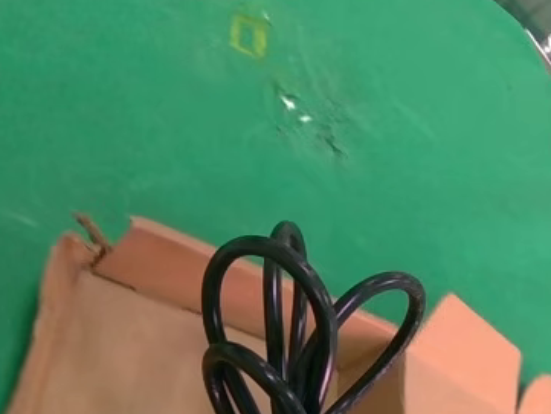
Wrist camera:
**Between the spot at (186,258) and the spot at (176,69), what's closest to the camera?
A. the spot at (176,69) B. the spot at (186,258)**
B. the spot at (186,258)

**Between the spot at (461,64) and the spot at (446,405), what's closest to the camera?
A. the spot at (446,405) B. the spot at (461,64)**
A. the spot at (446,405)

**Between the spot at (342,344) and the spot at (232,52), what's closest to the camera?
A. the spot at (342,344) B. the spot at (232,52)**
A. the spot at (342,344)

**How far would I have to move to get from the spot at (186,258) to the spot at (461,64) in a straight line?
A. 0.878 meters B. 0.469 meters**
B. 0.469 meters

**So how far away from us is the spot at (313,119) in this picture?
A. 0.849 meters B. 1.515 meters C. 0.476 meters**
C. 0.476 meters

